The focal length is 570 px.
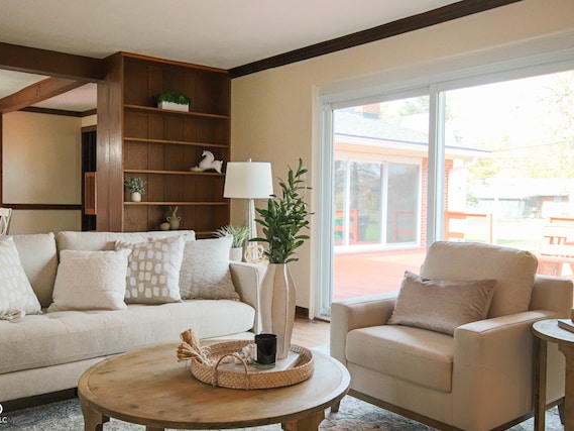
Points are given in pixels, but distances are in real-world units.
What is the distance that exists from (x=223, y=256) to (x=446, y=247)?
148 cm

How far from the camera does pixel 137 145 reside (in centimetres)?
592

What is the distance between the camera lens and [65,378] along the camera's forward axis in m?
2.92

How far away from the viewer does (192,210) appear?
641 cm

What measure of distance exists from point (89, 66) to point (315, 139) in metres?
2.43

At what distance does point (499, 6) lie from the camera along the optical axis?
3.85 meters

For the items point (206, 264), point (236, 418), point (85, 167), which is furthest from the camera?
point (85, 167)

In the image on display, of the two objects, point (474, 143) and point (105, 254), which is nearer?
point (105, 254)

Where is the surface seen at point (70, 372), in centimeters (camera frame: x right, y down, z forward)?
(-112, 81, 294)

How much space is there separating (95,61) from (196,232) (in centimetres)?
206

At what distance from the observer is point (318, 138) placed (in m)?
5.32

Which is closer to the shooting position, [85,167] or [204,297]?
[204,297]

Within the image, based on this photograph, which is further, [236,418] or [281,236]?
[281,236]

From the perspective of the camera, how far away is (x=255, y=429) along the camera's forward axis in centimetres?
273

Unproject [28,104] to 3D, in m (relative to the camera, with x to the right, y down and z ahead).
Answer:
(-3.48, -1.50, 7.68)

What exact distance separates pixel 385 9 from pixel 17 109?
233 inches

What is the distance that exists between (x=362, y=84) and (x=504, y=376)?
2.98 metres

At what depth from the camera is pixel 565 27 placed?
3.52m

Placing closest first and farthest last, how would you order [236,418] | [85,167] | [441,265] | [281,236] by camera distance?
1. [236,418]
2. [281,236]
3. [441,265]
4. [85,167]

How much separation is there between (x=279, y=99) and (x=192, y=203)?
1491 mm

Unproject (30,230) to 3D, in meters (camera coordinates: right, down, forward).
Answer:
(-4.08, 0.24, 9.08)

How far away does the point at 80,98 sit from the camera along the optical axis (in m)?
8.06

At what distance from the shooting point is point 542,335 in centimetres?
245
